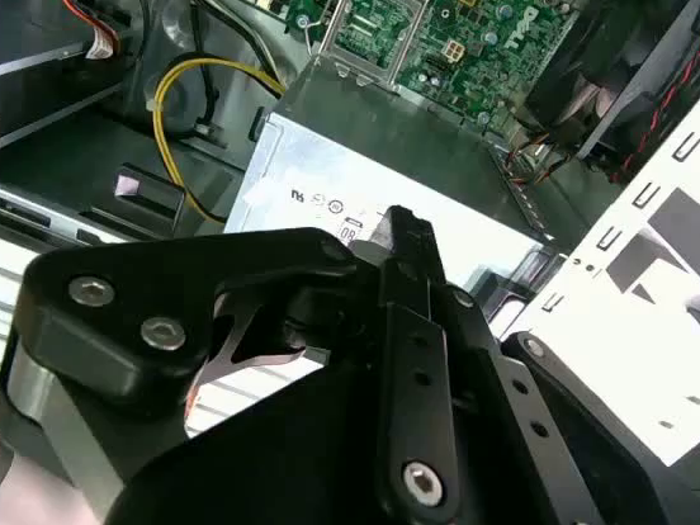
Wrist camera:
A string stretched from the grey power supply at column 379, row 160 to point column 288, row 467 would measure 16.5 centimeters.
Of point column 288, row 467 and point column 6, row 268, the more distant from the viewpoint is point column 6, row 268.
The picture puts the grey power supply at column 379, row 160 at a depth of 21.4 centimeters.
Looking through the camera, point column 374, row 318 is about 10.1 centimeters away.
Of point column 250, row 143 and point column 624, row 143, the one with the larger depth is point column 250, row 143.
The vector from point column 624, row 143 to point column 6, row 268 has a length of 27.6 centimeters.
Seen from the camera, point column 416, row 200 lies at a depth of 21.7 centimeters.
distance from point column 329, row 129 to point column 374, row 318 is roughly 13.4 centimeters
